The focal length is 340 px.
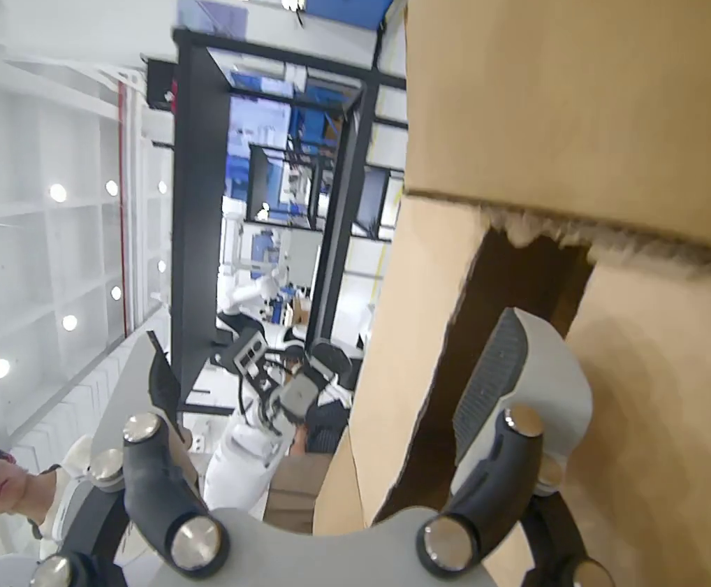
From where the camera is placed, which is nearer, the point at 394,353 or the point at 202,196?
the point at 394,353

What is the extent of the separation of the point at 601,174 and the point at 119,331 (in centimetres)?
627.5

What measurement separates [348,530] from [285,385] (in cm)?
21.2

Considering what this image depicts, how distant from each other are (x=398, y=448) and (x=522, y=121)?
19.6cm

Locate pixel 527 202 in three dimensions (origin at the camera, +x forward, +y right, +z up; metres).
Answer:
(0.120, 0.060, 0.031)

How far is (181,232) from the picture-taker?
24.43 inches

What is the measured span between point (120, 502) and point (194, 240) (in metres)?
0.685

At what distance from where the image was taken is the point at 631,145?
8.0cm

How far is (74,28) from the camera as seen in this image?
2642mm

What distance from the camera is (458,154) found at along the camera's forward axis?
0.554 feet

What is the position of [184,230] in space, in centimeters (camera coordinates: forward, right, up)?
(62.3, -32.7, 11.1)

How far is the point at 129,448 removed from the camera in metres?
0.069

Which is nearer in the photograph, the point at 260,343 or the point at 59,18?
the point at 260,343

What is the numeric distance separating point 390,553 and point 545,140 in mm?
119

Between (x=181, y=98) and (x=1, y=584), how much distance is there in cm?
74.5

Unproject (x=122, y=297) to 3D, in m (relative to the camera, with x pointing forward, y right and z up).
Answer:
(5.052, -3.664, -0.111)

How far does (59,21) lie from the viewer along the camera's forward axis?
8.510ft

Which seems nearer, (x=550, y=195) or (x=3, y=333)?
(x=550, y=195)

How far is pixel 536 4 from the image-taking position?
0.344 ft

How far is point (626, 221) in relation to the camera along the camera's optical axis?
84mm

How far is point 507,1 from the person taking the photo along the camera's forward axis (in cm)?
11.9

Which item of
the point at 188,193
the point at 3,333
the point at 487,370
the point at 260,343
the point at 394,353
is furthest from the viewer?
the point at 3,333

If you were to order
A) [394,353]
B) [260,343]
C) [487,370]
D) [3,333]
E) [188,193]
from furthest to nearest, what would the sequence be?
[3,333], [188,193], [260,343], [394,353], [487,370]
